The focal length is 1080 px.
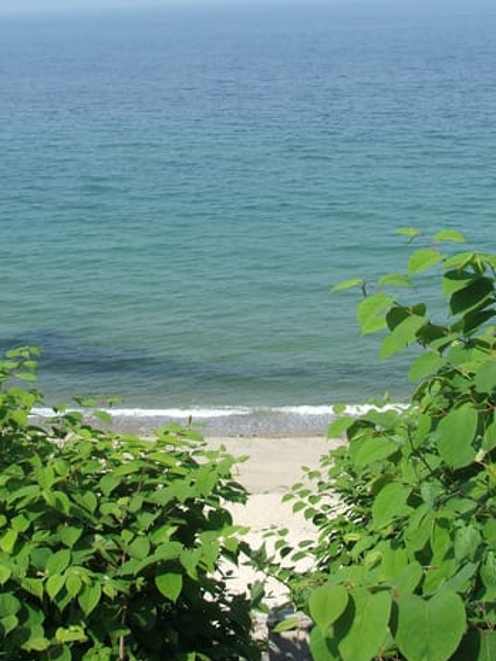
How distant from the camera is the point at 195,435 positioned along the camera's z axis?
15.6 feet

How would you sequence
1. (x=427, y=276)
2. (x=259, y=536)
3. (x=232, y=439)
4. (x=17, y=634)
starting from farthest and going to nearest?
(x=427, y=276)
(x=232, y=439)
(x=259, y=536)
(x=17, y=634)

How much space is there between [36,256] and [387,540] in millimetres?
32037

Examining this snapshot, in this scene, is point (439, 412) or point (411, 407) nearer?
point (439, 412)

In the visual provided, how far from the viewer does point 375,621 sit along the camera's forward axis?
2153 mm

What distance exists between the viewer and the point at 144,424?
18870 millimetres

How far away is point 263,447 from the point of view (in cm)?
1785

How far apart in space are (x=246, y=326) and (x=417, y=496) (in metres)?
22.4

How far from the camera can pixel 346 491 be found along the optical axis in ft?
18.5

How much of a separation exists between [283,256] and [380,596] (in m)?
30.6

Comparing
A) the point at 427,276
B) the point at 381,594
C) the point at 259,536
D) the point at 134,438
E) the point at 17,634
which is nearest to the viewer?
the point at 381,594

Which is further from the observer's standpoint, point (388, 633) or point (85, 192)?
point (85, 192)

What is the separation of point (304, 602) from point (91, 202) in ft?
129

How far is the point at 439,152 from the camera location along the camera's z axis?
50.6 m

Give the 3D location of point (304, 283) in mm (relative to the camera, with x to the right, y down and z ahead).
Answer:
(1542, -1274, 29222)

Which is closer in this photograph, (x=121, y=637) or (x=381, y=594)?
(x=381, y=594)

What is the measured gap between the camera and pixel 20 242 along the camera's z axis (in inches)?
1427

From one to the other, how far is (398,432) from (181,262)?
29.5m

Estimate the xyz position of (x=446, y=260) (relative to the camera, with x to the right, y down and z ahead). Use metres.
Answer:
(0.61, -0.21, 3.28)

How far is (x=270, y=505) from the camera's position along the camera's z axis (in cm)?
1437

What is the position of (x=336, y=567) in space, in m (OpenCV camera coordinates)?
(0.33, 0.89, 4.10)

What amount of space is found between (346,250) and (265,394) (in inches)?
519

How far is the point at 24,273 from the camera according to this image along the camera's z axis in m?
31.8
